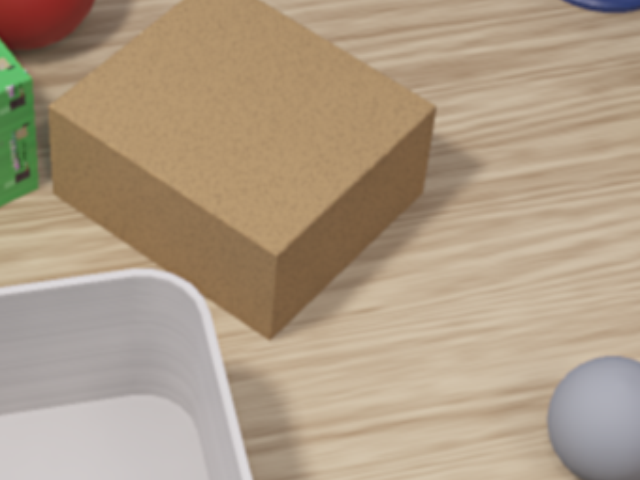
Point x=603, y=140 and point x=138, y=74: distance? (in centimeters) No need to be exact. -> 24 cm
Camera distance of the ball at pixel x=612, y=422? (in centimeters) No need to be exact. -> 84 cm
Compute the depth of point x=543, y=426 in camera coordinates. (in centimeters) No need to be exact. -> 90 cm
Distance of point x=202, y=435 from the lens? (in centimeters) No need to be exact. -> 87 cm
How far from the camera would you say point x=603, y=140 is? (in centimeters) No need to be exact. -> 102 cm
